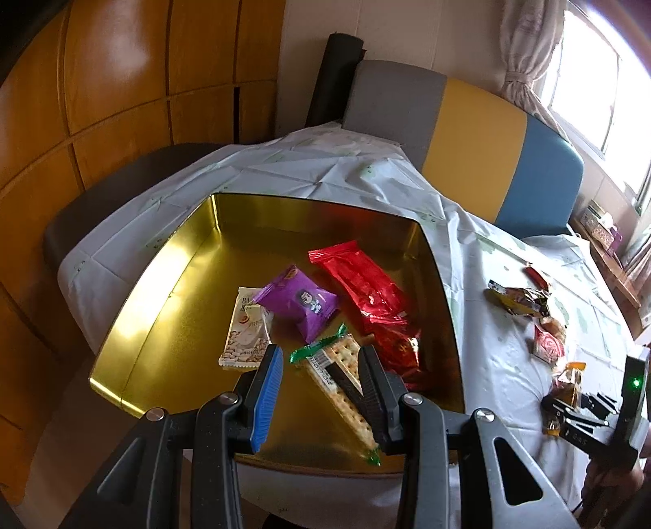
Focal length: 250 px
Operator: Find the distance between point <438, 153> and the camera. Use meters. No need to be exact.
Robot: 0.81
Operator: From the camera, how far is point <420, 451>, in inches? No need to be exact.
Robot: 2
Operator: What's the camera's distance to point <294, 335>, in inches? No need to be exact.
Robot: 9
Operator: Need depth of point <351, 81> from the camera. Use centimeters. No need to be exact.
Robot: 83
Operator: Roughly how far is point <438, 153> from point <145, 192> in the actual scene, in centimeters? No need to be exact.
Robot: 98
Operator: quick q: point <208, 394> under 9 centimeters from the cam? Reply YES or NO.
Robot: NO.
